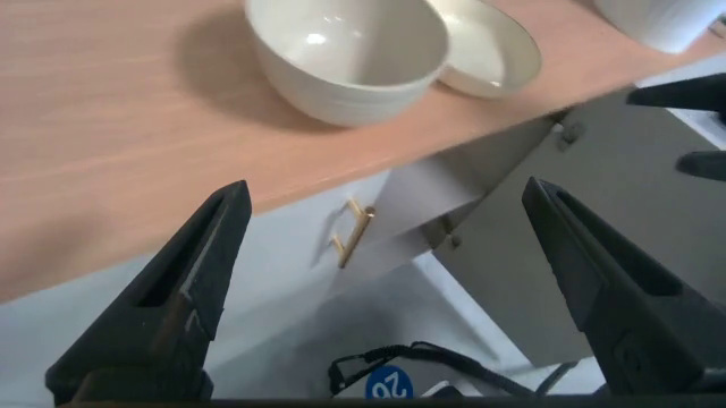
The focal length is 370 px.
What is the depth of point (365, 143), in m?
0.27
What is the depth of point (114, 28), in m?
0.26
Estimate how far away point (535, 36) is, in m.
0.43
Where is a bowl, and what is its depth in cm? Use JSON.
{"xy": [354, 52], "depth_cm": 28.7}
